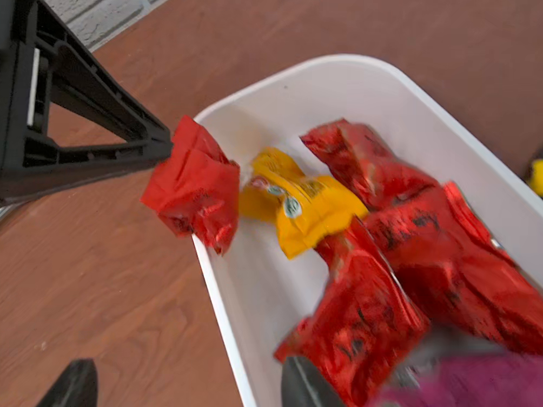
In this photo, does pixel column 283, row 86 lie less than 20 in from the point the shot was taken from?

yes

Estimate, in the real 3D scene, the distance from pixel column 186, row 389 to pixel column 361, row 382.

4.3 in

Depth estimate for pixel column 431, row 154, please.

9.9 in

Taking 5 in as the threshold, is pixel column 363, row 320 beyond it from the camera?

yes

Is pixel column 361, row 382 more in the foreground than pixel column 38, row 353?

yes

Depth comparison between pixel column 355, row 280 and pixel column 186, row 389: which is farther?

pixel column 186, row 389

